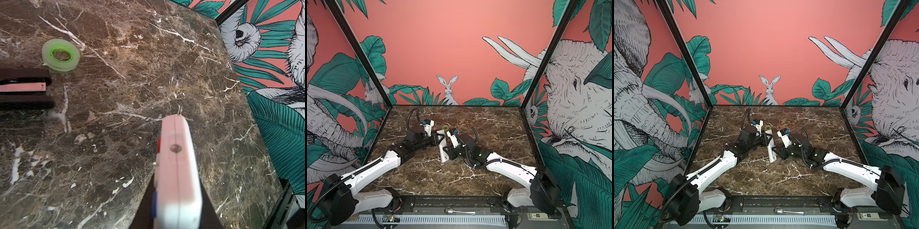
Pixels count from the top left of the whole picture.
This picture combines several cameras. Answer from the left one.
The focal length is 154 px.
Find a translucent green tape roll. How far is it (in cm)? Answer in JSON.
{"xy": [60, 55], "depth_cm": 25.4}
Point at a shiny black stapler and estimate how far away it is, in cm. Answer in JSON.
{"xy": [18, 101], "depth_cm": 18.7}
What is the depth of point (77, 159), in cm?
22.7
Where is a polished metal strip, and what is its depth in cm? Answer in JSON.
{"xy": [15, 88], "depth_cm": 19.6}
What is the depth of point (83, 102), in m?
0.26
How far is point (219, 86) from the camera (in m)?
0.55
